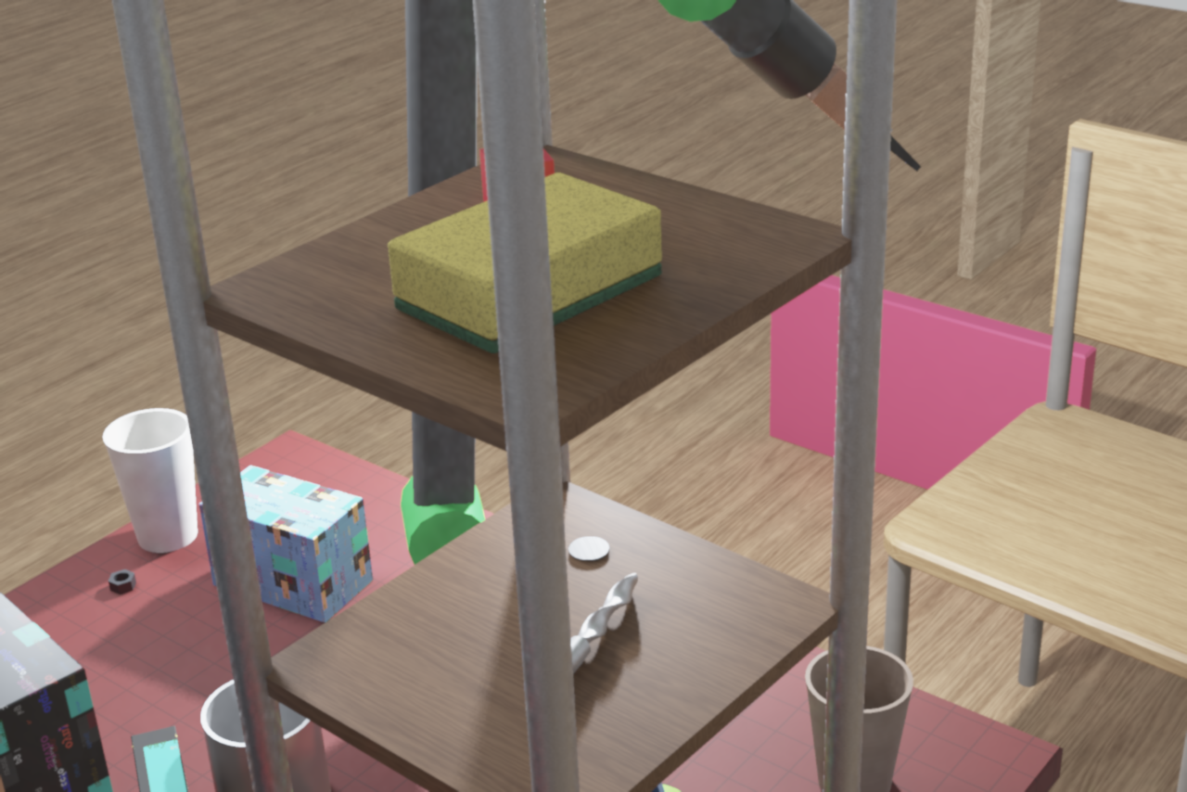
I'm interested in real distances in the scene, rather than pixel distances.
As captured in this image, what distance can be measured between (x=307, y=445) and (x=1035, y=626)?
1.247 metres

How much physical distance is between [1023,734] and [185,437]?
70.6 cm

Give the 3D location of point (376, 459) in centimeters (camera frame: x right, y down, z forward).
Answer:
(-39.2, 11.4, 313.0)

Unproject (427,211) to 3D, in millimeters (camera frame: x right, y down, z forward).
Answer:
(-88, -97, 915)

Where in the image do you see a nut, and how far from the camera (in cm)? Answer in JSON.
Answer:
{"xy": [121, 581], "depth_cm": 142.7}

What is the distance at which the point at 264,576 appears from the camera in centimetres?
139.5

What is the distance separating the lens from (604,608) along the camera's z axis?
96.3 cm

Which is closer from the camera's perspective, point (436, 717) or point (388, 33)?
point (436, 717)

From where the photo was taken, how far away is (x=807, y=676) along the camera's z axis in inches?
45.64

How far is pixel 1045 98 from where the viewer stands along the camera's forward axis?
460.2 centimetres

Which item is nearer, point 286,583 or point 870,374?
point 870,374

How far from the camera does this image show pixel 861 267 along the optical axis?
0.868 meters

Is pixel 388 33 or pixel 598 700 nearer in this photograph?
pixel 598 700

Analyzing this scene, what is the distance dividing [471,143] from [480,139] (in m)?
3.409

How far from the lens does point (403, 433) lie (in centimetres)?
320.7

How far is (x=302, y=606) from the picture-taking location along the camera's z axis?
1.388 meters

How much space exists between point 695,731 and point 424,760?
0.139 metres

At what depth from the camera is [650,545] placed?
3.403 ft

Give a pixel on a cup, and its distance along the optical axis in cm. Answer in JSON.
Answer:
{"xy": [155, 477], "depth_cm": 143.5}
